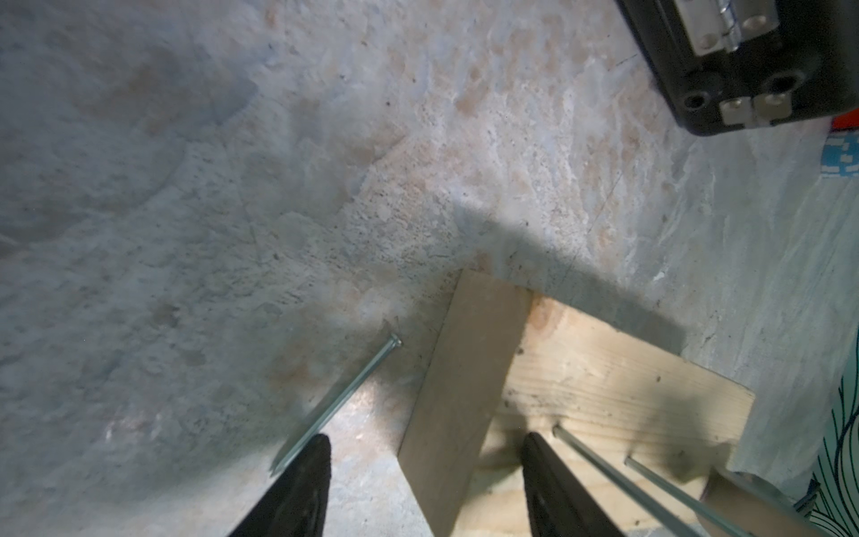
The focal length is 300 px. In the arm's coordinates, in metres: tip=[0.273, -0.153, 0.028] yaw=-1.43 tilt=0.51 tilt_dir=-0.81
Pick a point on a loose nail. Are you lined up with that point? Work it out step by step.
Loose nail: at (341, 399)
Where the gripper would land: (400, 404)
Offset right in the picture: about -0.021 m
Offset up in the picture: about 0.007 m
Picture right, in the arm's axes = (cos(yaw), sin(yaw)) = (cos(-1.43), sin(-1.43)) = (0.140, -0.990)
Picture up, in the arm's axes = (-sin(yaw), cos(yaw)) = (0.990, 0.140)
Move = offset right * picture right + offset up * picture up = -0.021 * (0.140, -0.990) + 0.007 * (0.990, 0.140) = (0.004, 0.022) m
Goal = tip + move = (0.273, -0.153) + (0.004, 0.022) = (0.277, -0.131) m
Length of the move = sqrt(0.004^2 + 0.022^2) = 0.022 m
Lined up (within 0.02 m)? 0.022 >= 0.02, so no
